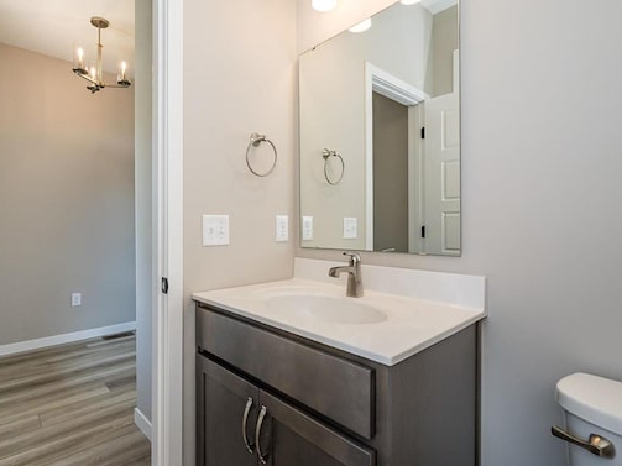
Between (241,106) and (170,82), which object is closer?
(170,82)

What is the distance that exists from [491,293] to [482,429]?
1.39 feet

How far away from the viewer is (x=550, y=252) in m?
1.04

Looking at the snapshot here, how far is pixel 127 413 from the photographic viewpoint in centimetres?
203

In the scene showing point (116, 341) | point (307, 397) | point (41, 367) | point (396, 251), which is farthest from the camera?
point (116, 341)

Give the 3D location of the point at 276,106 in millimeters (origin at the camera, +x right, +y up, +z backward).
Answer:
(-166, 587, -1597)

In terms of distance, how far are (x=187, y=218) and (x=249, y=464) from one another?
85 cm

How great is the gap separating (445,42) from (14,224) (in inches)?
133

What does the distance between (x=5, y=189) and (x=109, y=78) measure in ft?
4.74

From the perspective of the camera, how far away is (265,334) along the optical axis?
1.03 meters

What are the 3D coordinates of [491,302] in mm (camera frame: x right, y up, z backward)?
(557, -214, -1145)

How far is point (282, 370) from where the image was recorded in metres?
0.98

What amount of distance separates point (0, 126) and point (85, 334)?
1947 mm

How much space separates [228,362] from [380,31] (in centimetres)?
139

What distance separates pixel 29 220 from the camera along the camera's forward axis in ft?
9.24

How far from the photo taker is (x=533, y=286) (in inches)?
42.1

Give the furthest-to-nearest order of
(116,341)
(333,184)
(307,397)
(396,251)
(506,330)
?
(116,341) → (333,184) → (396,251) → (506,330) → (307,397)

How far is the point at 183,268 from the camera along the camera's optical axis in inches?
50.6

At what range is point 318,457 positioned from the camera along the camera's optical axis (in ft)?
2.91

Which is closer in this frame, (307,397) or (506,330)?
(307,397)

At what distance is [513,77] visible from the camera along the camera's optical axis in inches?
42.9

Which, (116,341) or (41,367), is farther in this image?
(116,341)

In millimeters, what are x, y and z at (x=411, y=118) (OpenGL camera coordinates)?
(375, 439, -1351)
